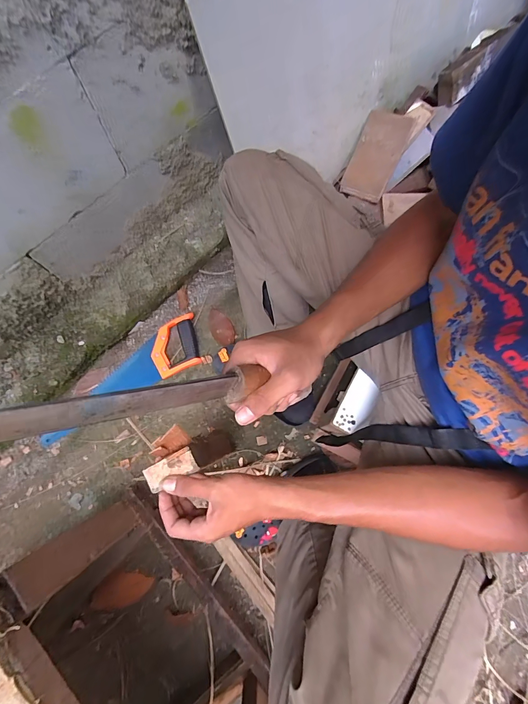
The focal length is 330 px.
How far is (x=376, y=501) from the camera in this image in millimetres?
341

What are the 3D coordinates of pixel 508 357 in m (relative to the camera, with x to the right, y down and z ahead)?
(0.190, 0.005, 0.257)

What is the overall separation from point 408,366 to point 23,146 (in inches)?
23.46

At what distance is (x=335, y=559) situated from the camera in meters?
0.39

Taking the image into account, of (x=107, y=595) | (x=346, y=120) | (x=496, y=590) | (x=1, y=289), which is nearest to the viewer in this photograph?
(x=496, y=590)

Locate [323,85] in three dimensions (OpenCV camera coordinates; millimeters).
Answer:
(129, -574, 721)

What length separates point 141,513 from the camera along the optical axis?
0.64 m

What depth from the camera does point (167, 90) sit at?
0.54 m

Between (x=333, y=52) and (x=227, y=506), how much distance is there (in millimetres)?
865

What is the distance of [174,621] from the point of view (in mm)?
683

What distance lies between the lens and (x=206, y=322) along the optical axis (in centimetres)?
81.5

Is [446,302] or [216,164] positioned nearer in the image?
[446,302]

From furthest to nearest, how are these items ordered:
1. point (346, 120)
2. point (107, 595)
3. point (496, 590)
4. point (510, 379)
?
point (346, 120) > point (107, 595) > point (496, 590) > point (510, 379)

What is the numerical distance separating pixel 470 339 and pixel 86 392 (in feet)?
2.54

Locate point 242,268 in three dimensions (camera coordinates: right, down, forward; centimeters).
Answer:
(-3.9, -15.4, 61.5)

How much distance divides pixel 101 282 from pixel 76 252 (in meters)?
0.10

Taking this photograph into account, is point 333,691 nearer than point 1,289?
Yes

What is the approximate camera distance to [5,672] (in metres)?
0.29

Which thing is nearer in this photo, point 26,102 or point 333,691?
point 333,691

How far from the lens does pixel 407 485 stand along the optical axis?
342 millimetres

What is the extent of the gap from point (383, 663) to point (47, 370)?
764 millimetres

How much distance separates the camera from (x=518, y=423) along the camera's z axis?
0.986 feet

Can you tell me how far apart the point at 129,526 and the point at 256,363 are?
49.7cm
